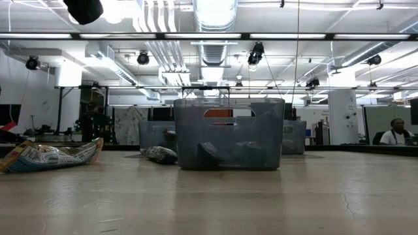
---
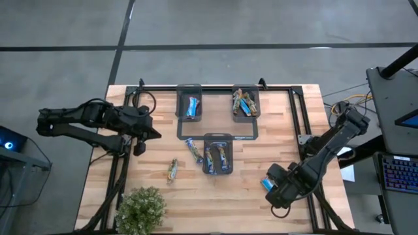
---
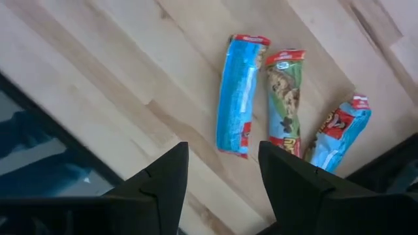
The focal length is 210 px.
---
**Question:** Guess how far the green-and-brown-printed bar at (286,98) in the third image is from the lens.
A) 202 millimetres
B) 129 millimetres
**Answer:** A

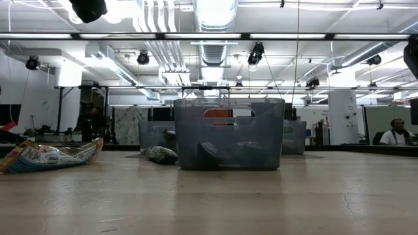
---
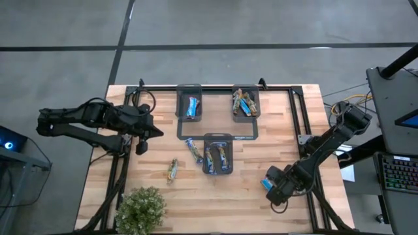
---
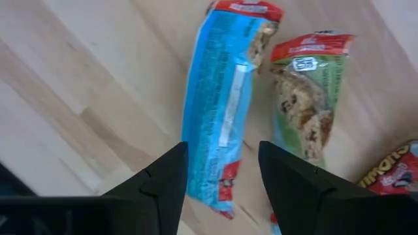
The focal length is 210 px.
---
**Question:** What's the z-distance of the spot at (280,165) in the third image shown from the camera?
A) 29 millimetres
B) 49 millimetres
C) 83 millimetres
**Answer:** C

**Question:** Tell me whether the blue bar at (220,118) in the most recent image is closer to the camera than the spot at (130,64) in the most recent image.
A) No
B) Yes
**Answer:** B

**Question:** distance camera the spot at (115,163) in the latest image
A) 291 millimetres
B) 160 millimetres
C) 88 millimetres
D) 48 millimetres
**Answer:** B

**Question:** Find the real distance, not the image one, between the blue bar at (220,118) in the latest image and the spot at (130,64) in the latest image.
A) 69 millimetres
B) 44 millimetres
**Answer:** A

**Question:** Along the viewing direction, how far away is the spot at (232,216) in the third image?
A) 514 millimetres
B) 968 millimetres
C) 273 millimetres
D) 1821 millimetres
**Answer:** C

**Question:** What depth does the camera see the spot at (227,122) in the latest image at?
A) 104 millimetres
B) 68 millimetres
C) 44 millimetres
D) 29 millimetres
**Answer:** A

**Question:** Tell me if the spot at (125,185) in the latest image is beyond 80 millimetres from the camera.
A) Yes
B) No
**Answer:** B

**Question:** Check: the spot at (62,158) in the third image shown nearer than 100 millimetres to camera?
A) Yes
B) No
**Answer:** B

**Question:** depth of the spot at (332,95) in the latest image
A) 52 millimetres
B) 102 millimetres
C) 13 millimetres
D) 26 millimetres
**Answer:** B

